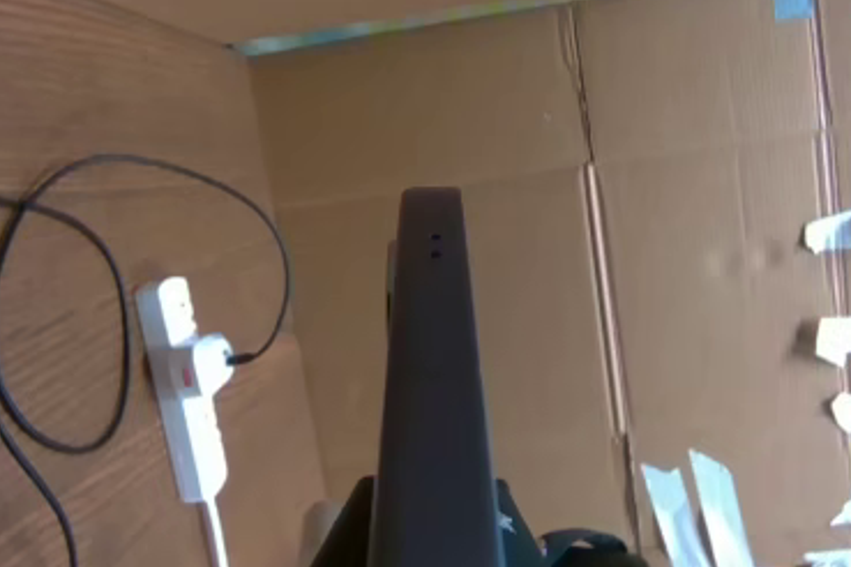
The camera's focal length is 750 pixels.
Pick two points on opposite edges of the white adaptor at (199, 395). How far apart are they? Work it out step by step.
Real size ≈ 21.0 cm
Endpoints: (172, 277), (221, 490)
Size in pixels = √((221 - 172)² + (490 - 277)²) = 219 px
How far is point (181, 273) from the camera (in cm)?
75.1
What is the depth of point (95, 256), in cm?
60.9
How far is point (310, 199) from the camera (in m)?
1.054
